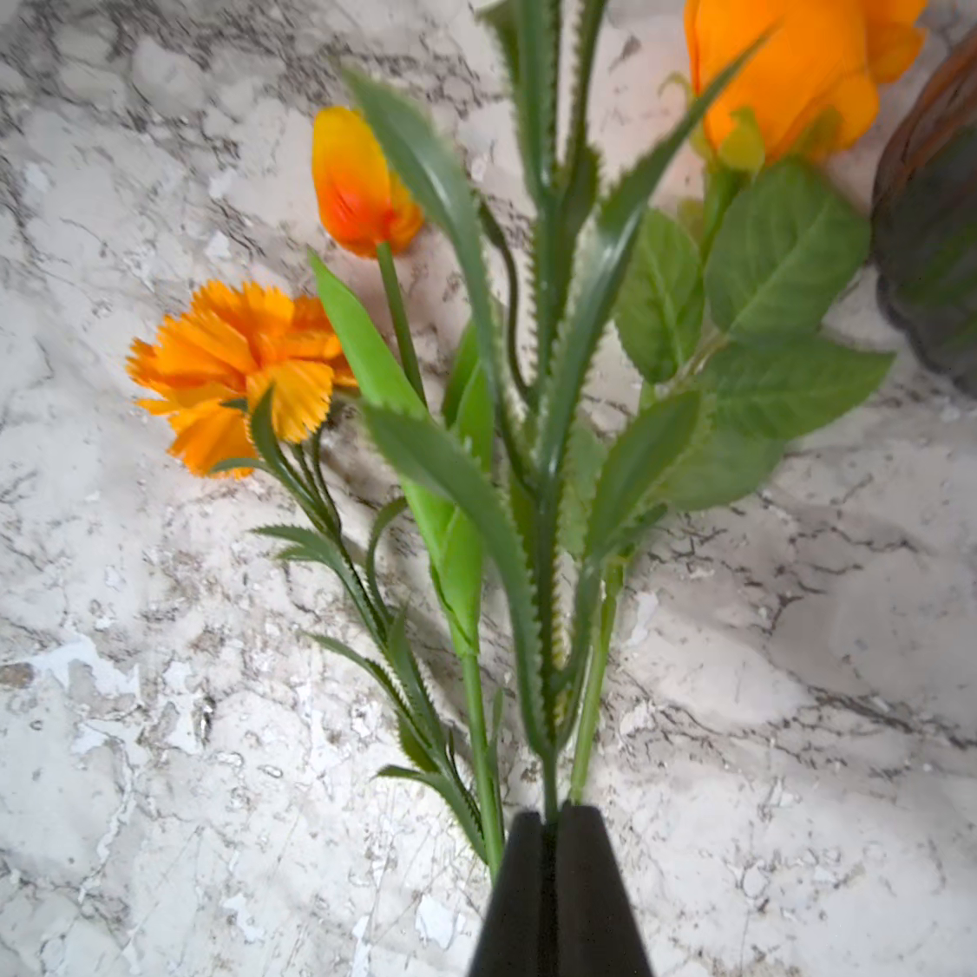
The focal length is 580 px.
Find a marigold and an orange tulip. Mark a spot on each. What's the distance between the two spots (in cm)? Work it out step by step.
Marigold: pixel (250, 341), depth ≈ 17.1 cm
Orange tulip: pixel (365, 204), depth ≈ 17.8 cm
Gap across the image ≈ 5.2 cm
Depth gap = 17.8 - 17.1 = 0.7 cm
Total distance = sqrt(gap across the image^2 + depth gap^2) = sqrt(5.2^2 + 0.7^2) = 5.2 cm
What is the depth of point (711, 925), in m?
0.18
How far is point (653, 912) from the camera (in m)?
0.18
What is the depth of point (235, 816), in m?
0.20
